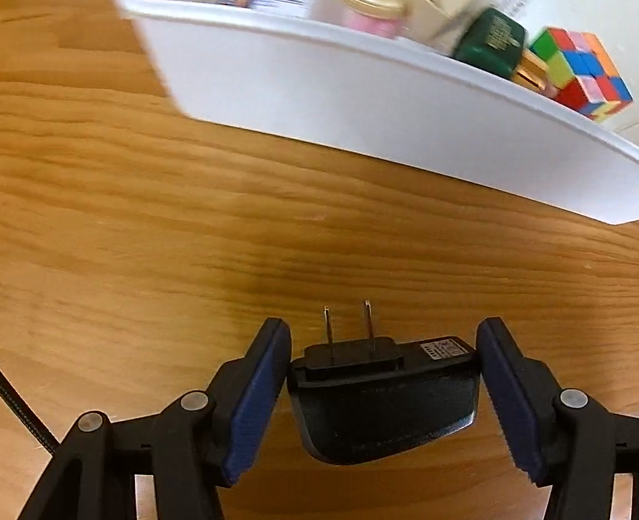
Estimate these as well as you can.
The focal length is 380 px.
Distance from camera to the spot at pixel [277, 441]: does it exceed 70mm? Yes.
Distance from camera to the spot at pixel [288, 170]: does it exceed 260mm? No.
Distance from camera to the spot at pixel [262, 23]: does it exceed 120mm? No.
